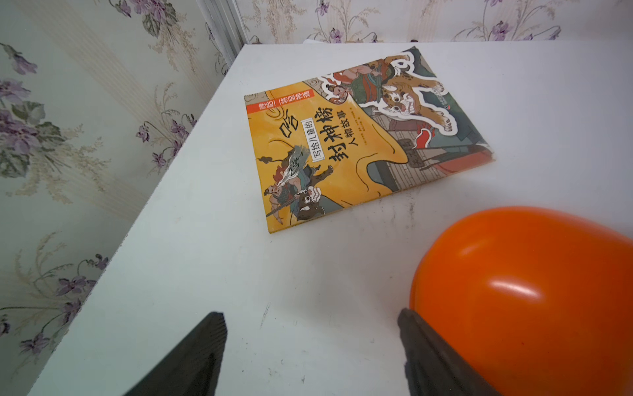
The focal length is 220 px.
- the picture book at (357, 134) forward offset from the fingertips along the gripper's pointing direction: 7 in
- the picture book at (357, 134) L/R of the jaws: right
